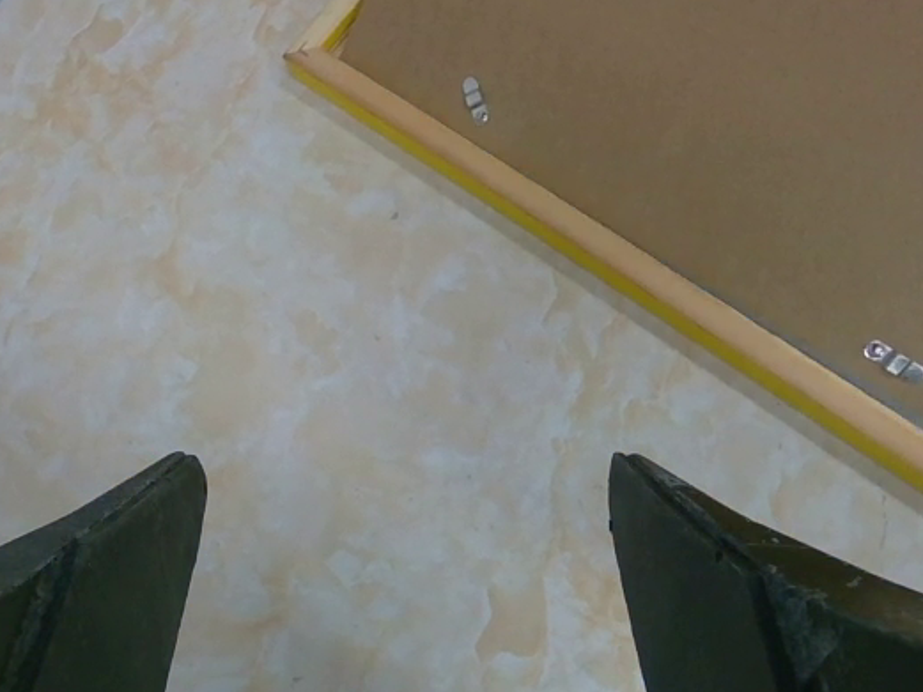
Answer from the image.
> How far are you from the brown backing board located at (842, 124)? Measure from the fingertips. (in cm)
25.5 centimetres
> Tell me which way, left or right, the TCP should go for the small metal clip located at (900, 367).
Right
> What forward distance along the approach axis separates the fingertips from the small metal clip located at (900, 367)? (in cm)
12.5 centimetres
